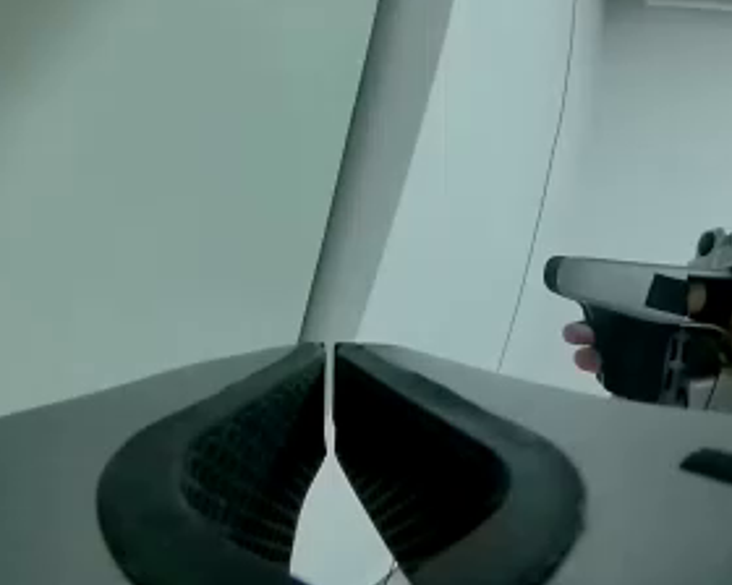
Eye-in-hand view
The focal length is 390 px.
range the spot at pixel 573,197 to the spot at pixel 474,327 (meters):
0.95
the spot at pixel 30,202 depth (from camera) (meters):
0.28
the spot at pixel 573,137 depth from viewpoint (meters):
1.29
